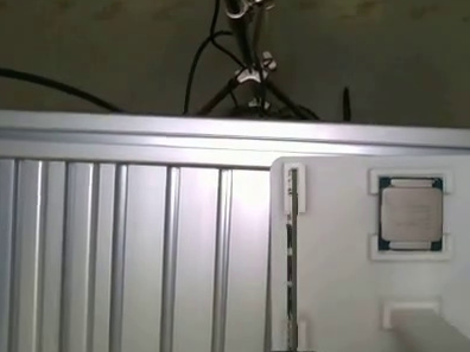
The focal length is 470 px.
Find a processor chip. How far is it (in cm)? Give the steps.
Location: (410, 200)
Opposite edges: (410, 178), (410, 250)
Size in pixels = 250 - 178 = 72 px
Actual size: about 5.1 cm
Depth = focal length * actual size / size in pixels = 470 * 5.1 / 72 = 33.3 cm
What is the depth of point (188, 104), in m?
1.192
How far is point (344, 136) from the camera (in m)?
0.349
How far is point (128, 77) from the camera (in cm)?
120.5
